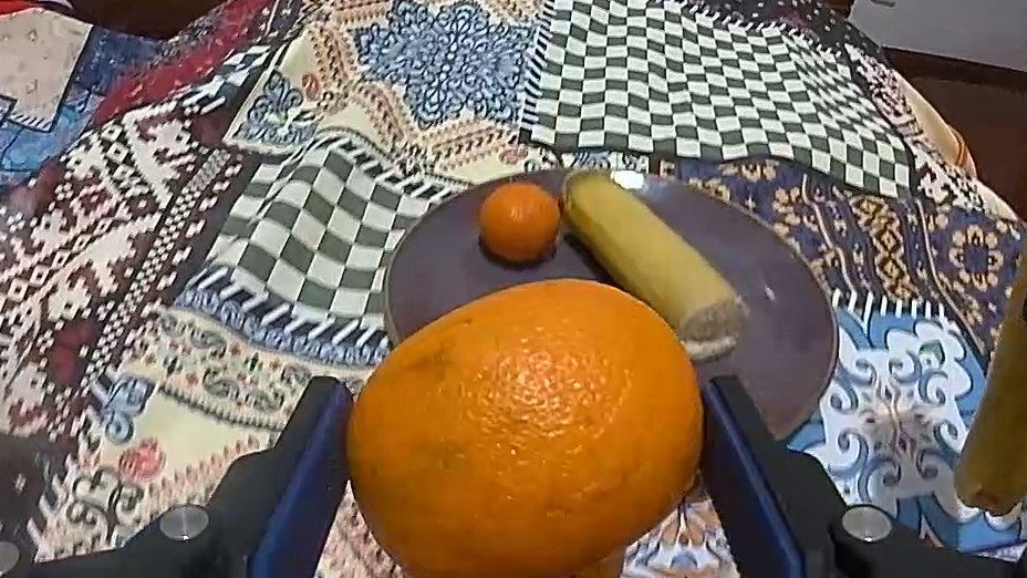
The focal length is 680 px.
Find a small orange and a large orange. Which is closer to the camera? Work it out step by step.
Small orange: at (517, 218), depth ≈ 30.7 cm
Large orange: at (524, 439), depth ≈ 9.1 cm
Comparison: 9.1 < 30.7
Answer: large orange
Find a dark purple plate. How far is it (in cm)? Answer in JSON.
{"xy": [781, 359], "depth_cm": 26.4}
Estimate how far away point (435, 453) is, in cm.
9.2
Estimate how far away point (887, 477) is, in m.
0.23
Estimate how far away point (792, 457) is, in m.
0.09
